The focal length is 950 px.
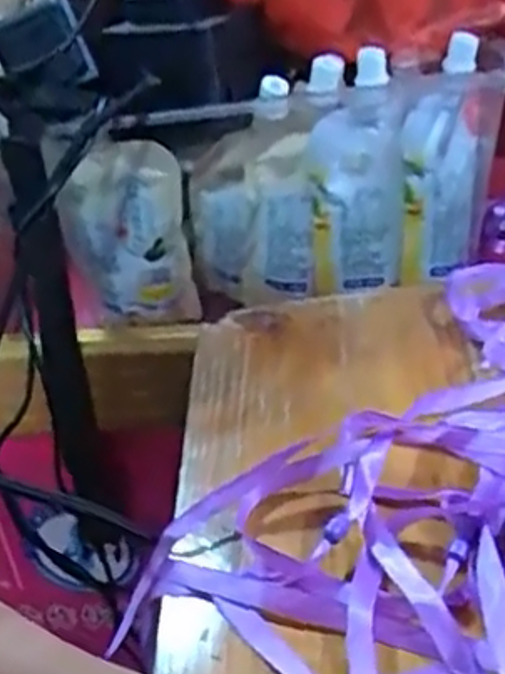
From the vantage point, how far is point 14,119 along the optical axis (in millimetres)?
562

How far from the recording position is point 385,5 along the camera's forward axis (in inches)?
23.59

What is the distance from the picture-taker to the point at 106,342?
0.60 meters

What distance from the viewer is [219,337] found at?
0.54 m

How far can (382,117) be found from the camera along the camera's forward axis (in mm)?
578

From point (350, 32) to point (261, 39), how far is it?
0.06 meters

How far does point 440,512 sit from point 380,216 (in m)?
0.27

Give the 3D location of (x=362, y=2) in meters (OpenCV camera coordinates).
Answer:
(0.066, -0.195, 0.605)

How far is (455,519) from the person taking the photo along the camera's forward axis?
1.185 feet

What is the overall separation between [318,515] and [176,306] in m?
0.28

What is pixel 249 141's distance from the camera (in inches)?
22.79

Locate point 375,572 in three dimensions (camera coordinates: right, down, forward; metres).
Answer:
(0.046, 0.088, 0.345)

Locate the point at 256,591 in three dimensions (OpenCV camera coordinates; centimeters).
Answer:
(0.1, 9.7, 35.0)

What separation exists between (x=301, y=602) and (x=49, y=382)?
1.003ft

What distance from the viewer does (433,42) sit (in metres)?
0.58

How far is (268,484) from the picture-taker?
15.84 inches

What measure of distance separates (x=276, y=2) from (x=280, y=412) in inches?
11.64

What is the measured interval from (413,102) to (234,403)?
0.22 meters
